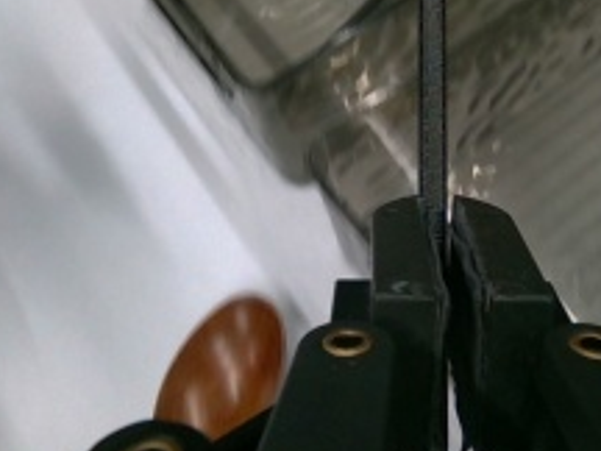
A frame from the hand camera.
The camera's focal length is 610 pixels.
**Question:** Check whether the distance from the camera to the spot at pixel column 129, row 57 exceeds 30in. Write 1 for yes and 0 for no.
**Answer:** 0

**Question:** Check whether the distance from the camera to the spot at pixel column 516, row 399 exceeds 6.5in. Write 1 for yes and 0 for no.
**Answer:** 0

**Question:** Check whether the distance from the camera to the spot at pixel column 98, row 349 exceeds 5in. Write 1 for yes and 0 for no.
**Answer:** 1

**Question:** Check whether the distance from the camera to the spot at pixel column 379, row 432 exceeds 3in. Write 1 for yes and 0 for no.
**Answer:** 0

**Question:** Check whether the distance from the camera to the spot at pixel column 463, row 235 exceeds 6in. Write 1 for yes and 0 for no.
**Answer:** 0

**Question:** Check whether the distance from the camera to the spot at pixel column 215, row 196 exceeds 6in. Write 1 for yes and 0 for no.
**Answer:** 1

